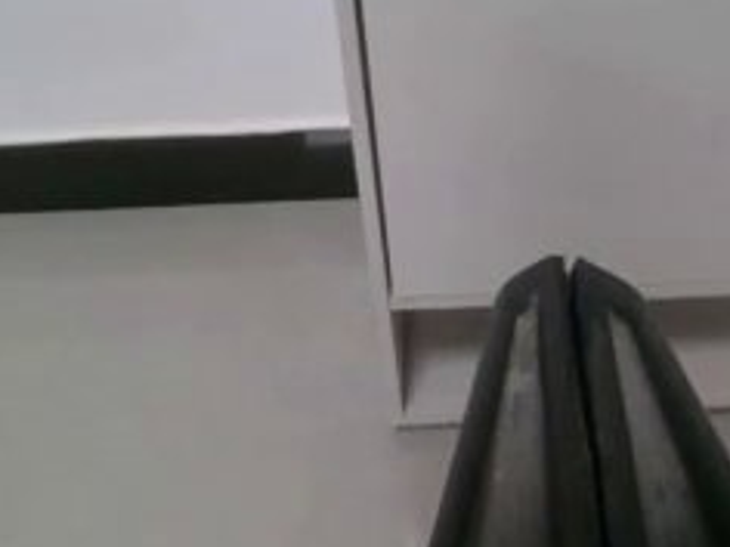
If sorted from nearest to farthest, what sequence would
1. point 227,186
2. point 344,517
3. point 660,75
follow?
1. point 660,75
2. point 344,517
3. point 227,186

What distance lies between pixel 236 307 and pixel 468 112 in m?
0.313

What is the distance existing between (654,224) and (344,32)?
0.646 feet

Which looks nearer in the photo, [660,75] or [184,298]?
[660,75]

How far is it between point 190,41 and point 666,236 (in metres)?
0.363

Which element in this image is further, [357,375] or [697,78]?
[357,375]

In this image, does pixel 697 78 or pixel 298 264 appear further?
pixel 298 264

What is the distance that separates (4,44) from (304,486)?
36.2 centimetres

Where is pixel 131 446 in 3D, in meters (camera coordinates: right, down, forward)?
(-0.150, 0.113, 0.676)

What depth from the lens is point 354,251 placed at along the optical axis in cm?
76.9

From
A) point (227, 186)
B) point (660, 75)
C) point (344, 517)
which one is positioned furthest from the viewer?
point (227, 186)

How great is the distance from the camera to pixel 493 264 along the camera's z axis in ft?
1.804

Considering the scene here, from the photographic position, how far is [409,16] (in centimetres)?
44.3

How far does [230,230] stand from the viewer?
2.586ft

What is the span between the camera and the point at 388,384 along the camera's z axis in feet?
2.066

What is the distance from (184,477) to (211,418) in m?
0.045

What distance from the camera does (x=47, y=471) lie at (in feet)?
2.198

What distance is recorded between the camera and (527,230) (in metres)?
0.531

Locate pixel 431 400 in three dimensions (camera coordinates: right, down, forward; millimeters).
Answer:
(44, 83, 660)

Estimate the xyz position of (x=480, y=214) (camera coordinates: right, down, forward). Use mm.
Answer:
(60, -30, 524)

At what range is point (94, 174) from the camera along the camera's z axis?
0.787m

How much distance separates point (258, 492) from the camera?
647 millimetres

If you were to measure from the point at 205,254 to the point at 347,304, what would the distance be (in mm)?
117
